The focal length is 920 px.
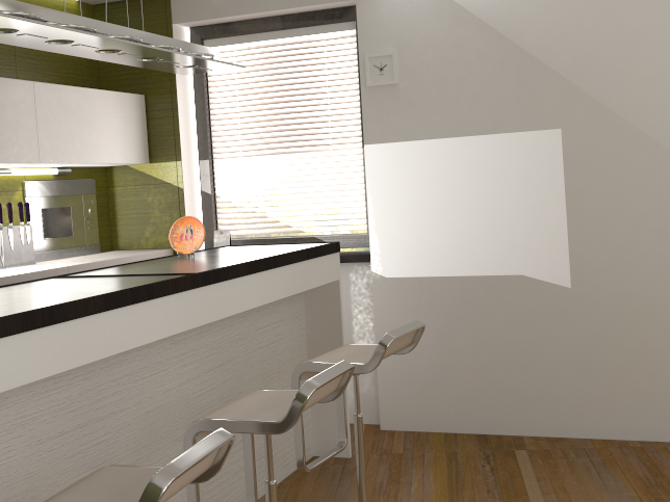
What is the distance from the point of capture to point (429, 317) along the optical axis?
5.17m

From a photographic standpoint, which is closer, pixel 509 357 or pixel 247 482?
pixel 247 482

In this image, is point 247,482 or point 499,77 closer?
point 247,482

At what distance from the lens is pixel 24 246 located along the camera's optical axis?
5.00 meters

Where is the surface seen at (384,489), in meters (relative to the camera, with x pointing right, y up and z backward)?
(0.23, -1.11, -4.31)

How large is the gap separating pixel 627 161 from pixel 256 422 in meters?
2.79

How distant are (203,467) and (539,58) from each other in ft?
10.9

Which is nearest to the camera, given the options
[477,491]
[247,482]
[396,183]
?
[247,482]

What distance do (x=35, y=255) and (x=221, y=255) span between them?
59.2 inches

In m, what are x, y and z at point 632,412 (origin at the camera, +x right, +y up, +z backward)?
(1.55, -0.84, -4.82)

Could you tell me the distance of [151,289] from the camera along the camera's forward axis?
10.2ft

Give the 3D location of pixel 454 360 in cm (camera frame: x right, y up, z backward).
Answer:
(66, -61, -514)

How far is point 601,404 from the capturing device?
4873mm

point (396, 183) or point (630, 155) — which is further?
point (396, 183)

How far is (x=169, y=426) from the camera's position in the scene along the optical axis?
3.57m

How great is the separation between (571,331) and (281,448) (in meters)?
1.65

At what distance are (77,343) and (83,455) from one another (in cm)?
54

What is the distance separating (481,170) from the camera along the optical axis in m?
4.99

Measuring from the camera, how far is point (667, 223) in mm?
4676

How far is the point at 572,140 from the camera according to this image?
4.81 meters

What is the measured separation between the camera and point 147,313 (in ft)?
10.1

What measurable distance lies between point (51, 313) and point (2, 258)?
2411 millimetres

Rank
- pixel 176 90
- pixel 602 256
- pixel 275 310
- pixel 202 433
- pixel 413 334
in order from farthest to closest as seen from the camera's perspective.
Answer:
1. pixel 176 90
2. pixel 602 256
3. pixel 275 310
4. pixel 413 334
5. pixel 202 433
